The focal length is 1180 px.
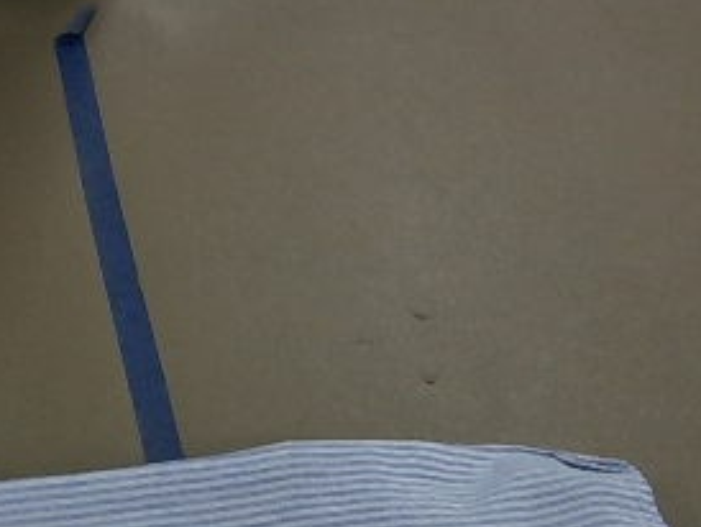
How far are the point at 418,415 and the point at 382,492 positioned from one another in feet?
0.088

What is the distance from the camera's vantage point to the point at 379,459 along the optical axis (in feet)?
0.982

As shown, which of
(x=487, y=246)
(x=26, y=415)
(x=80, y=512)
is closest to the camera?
(x=80, y=512)

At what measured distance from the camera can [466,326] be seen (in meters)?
0.329

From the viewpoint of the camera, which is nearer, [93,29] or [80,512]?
[80,512]

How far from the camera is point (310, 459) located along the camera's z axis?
300 mm

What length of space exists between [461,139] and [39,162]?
13.0 cm

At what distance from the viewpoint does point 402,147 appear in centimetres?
36.9

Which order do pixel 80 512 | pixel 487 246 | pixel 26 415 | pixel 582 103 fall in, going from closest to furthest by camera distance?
pixel 80 512, pixel 26 415, pixel 487 246, pixel 582 103

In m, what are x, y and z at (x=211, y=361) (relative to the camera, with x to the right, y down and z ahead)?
(-0.038, 0.027, 0.320)

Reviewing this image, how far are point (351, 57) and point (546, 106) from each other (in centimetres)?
6.4

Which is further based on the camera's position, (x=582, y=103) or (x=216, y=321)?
(x=582, y=103)

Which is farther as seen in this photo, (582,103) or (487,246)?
(582,103)

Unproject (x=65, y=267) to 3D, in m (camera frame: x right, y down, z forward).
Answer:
(-0.083, 0.001, 0.339)

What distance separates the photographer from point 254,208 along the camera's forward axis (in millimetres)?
353

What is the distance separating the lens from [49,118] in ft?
1.229

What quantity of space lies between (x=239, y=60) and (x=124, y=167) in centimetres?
5.7

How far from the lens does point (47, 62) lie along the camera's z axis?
1.277 feet

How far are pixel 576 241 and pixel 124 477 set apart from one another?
14.6 cm

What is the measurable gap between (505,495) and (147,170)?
14.9 cm

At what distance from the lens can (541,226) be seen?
350 millimetres

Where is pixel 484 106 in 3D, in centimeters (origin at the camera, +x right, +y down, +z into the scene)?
(4.2, -4.9, 37.9)

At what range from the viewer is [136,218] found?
350 mm
